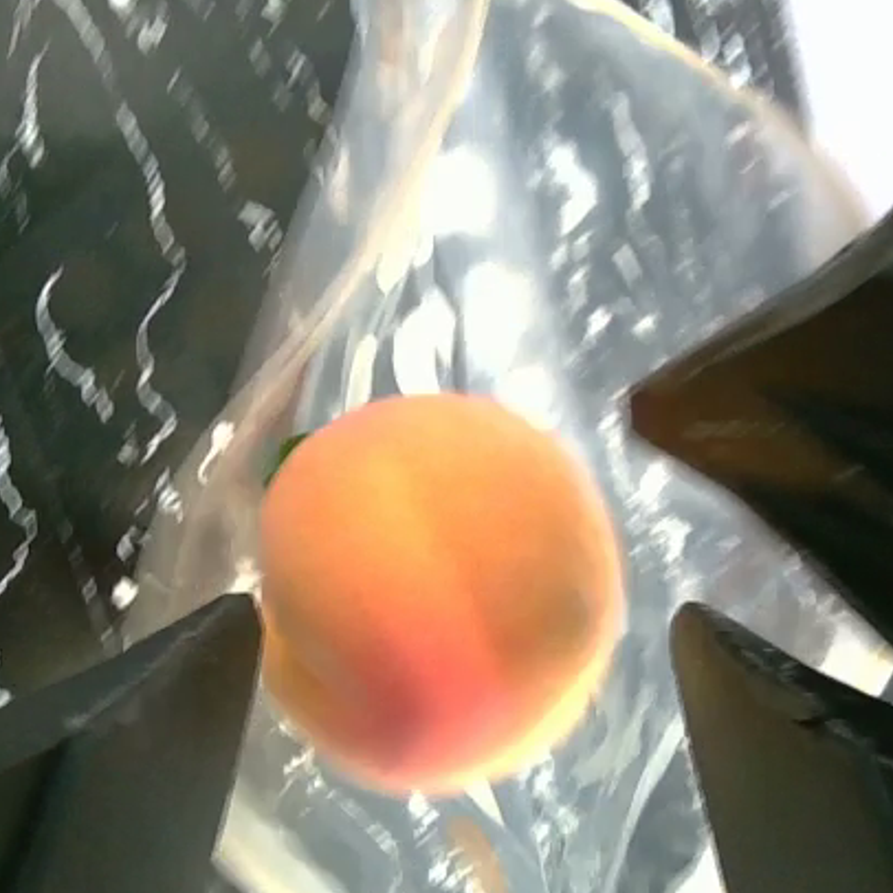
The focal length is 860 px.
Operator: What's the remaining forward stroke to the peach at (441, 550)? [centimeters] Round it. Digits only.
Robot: 1
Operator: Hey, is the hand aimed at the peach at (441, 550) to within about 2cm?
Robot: Yes
